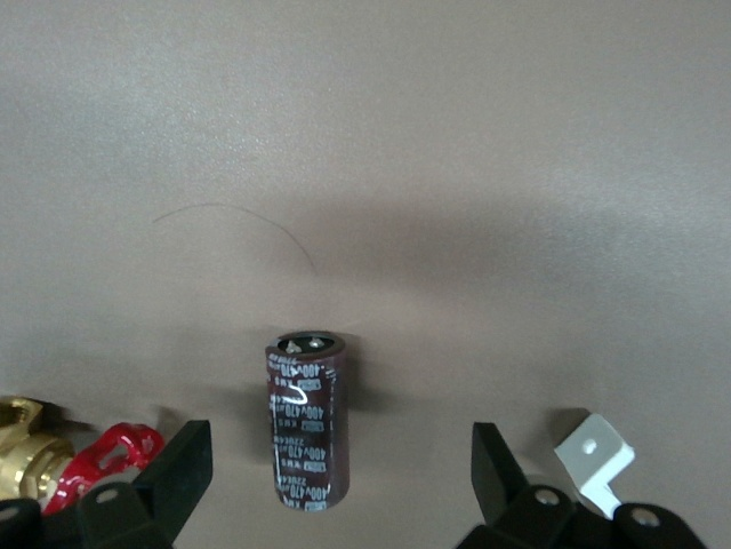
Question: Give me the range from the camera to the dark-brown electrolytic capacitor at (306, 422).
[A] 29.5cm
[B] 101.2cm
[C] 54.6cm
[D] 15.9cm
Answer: D

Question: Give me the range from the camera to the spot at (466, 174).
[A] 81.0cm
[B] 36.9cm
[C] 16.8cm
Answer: C

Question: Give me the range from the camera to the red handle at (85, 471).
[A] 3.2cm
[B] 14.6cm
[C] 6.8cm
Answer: B

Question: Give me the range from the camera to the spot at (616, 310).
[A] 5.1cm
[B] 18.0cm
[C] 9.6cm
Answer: B

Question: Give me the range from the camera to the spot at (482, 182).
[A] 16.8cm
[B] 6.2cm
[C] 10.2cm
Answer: A

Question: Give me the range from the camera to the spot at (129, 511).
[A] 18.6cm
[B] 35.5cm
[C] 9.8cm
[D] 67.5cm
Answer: C

